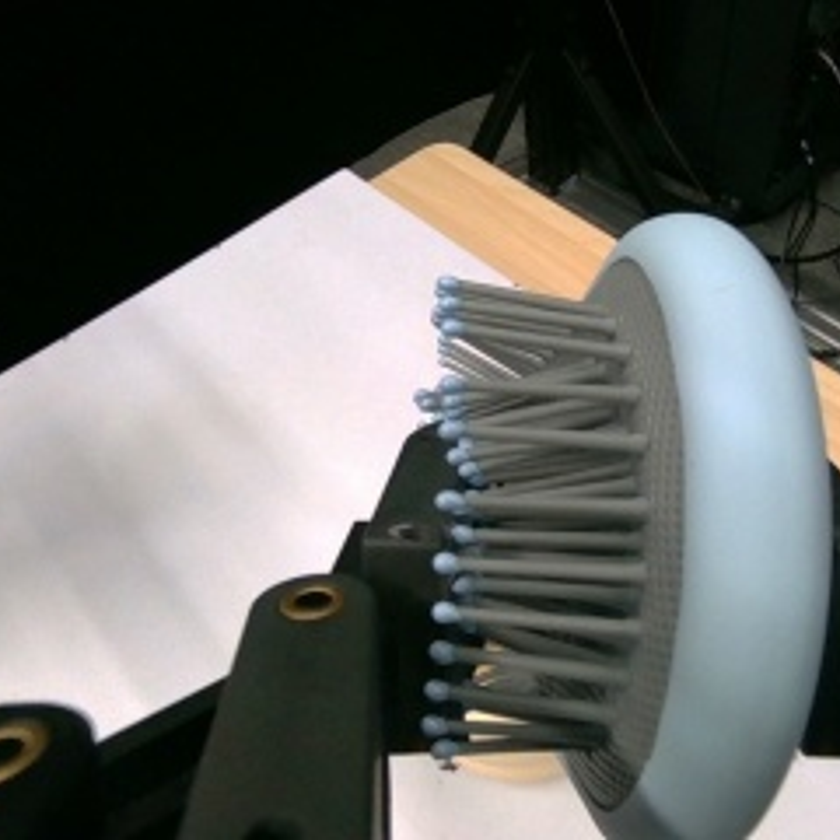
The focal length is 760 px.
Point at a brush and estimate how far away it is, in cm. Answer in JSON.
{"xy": [621, 407], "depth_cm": 8.0}
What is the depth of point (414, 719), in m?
0.08
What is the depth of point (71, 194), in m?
0.96
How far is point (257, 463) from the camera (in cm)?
46.0
